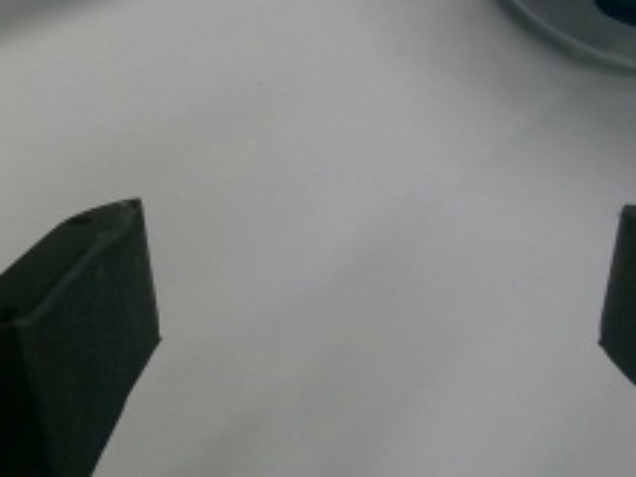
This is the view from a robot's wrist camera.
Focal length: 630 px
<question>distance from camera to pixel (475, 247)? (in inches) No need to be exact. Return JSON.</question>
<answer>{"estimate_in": 7}</answer>
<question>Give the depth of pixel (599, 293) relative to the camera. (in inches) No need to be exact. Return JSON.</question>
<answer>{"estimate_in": 7}</answer>
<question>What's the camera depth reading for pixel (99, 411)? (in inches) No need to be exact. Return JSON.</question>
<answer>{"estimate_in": 3}</answer>
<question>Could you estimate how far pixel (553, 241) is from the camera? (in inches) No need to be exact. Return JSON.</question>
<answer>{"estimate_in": 8}</answer>
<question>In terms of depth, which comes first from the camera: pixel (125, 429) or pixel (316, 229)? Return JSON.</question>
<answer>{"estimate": "pixel (125, 429)"}</answer>
